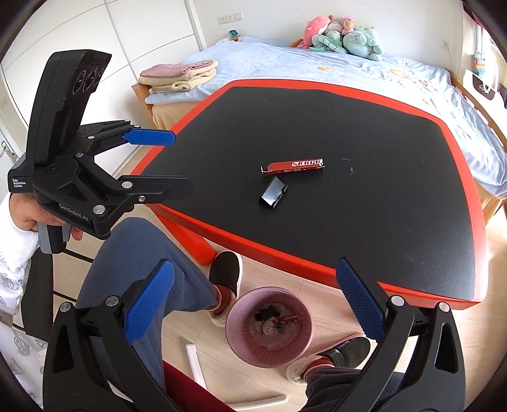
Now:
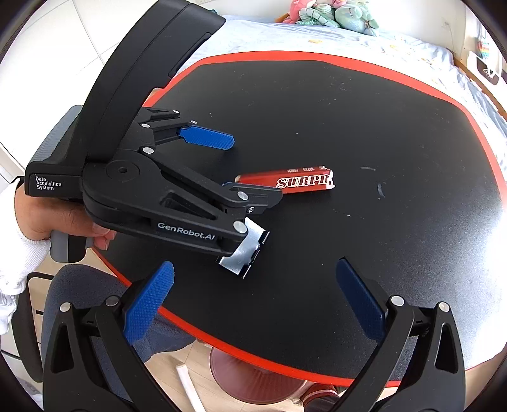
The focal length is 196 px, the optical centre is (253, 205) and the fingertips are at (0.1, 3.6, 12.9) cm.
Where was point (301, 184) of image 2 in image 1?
[304, 164]
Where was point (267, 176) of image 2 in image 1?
[286, 162]
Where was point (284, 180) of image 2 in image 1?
[296, 163]
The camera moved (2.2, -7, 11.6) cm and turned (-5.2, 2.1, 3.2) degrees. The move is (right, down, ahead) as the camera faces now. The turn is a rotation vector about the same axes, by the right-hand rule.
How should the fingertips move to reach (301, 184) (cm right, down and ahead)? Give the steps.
In image 1: (304, 164)
Lens distortion: small
Without the rotation = (304, 164) rotated by (5.2, -2.1, -3.2) degrees = (295, 143)
Disparity in y = 143 - 184 = -41 px
Pixels from centre = 143 - 205 = -62 px
Depth = (focal length * move down - pixels from centre * move ahead) / disparity = (196 * (-7) - (-62) * 11.6) / (-41) = (-1372 - (-719.2)) / (-41) = -652.8 / (-41) = 15.9 cm
Right of the camera = (x - centre x) * depth / focal length = (301 - 253) * 15.9 / 196 = 3.9 cm
Down from the camera = (y - centre y) * depth / focal length = (184 - 205) * 15.9 / 196 = -1.7 cm
From the fingertips = (right, down, depth) - fingertips = (3.9, -1.7, 15.9) - (0.1, 3.6, 12.9) = (3.8, -5.3, 3.0) cm
If I closed now, would that point be between the fingertips? no
